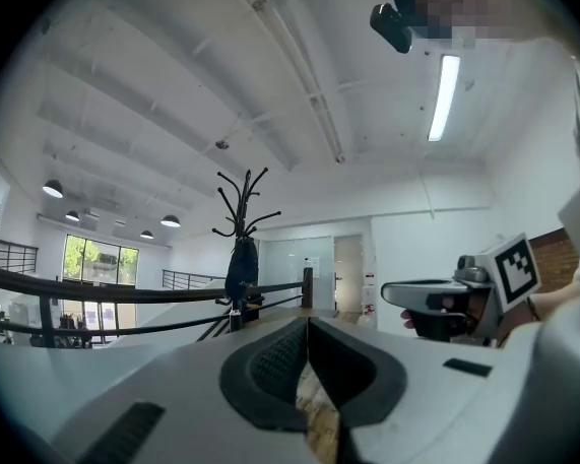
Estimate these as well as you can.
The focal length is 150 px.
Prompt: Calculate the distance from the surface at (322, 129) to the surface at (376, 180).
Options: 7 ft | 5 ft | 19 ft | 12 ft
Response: 5 ft

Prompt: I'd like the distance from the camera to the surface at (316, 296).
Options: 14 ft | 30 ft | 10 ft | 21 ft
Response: 14 ft

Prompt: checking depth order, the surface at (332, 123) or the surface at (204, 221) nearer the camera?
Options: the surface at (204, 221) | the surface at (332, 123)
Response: the surface at (332, 123)

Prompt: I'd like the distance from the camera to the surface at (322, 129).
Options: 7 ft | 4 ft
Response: 7 ft

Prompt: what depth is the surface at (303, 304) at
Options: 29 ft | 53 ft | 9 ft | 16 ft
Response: 9 ft

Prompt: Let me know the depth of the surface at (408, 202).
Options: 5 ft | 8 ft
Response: 8 ft

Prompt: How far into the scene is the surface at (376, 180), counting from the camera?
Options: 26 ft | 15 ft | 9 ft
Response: 9 ft

